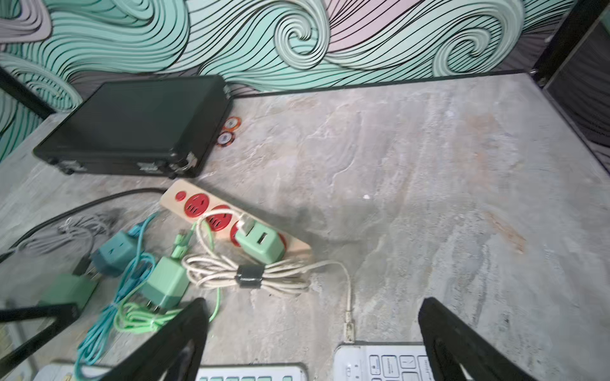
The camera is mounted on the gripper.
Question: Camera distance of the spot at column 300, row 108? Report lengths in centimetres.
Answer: roughly 45.3 centimetres

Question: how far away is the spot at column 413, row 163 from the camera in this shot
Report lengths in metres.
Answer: roughly 0.342 metres

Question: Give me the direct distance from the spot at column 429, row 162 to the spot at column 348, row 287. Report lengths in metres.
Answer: roughly 0.222 metres

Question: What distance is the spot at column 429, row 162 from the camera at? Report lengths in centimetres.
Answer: roughly 34.0 centimetres

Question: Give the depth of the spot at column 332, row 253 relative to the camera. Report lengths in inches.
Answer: roughly 11.1 inches

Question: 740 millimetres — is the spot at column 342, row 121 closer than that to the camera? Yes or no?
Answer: yes

